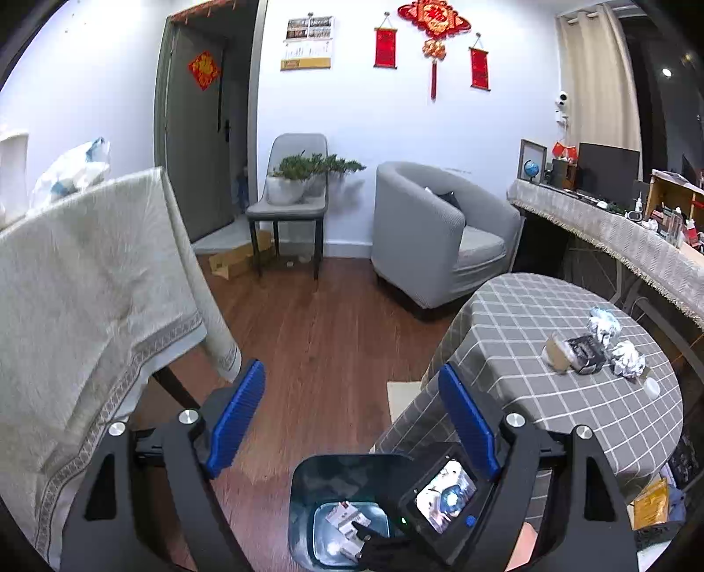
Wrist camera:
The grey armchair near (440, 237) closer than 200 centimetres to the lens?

yep

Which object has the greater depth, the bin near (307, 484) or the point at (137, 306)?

the bin near (307, 484)

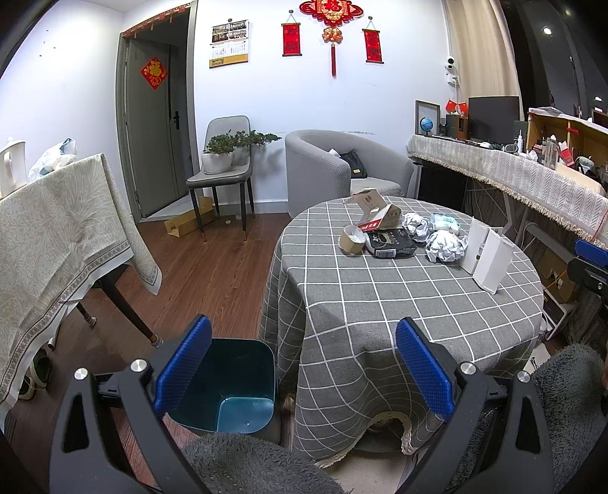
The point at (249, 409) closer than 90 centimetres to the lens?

yep

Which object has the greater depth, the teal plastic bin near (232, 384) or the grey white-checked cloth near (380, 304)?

the teal plastic bin

